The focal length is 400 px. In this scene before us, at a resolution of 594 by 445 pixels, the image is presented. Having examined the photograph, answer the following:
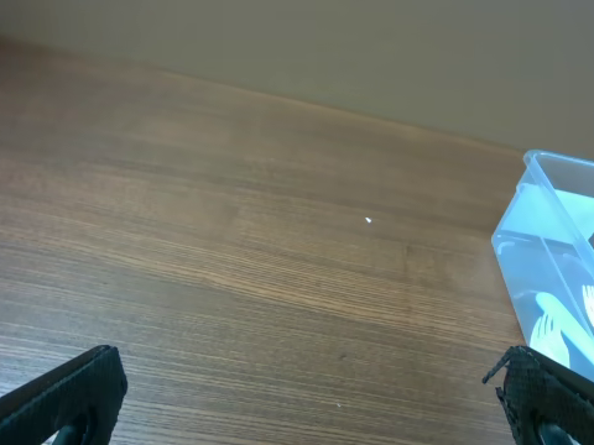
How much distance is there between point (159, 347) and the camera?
0.263 meters

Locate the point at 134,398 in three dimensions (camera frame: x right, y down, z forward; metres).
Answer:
(-0.094, 0.102, 0.236)

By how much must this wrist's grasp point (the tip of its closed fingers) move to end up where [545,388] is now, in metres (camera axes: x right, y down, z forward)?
(0.046, -0.001, -0.018)

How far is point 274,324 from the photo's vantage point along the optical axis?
0.951 ft

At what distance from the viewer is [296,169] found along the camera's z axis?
456 mm

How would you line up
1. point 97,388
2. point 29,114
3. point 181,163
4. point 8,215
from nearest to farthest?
1. point 97,388
2. point 8,215
3. point 181,163
4. point 29,114

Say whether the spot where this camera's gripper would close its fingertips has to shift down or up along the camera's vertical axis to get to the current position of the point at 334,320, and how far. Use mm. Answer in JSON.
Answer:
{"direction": "down", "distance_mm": 40}

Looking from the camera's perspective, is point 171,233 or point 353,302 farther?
point 171,233

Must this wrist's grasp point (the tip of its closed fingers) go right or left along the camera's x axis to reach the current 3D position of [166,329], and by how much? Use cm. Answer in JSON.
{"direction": "left", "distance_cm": 9.1}

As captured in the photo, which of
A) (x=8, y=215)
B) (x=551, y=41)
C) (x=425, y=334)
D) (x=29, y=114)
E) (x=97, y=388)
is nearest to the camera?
(x=97, y=388)

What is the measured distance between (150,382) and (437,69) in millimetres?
517

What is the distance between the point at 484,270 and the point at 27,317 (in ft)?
1.201

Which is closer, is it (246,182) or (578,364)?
(578,364)

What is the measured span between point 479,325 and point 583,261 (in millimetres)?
97

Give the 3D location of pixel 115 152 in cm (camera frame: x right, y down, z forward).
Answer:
(-19.0, -7.4, 42.9)

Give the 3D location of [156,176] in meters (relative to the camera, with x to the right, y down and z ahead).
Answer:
(-0.141, -0.047, 0.409)

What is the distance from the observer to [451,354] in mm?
291

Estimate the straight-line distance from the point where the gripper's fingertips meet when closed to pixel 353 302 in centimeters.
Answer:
22.7

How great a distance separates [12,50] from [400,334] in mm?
656

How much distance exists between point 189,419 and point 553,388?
0.684ft

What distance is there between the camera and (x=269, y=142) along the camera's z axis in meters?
0.495

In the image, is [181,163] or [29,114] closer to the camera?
[181,163]

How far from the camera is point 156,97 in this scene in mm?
543

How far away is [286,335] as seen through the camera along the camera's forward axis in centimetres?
28.4

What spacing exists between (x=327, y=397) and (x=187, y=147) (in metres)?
0.316

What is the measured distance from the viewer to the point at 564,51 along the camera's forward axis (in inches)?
19.88

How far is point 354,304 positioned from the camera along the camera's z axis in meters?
0.315
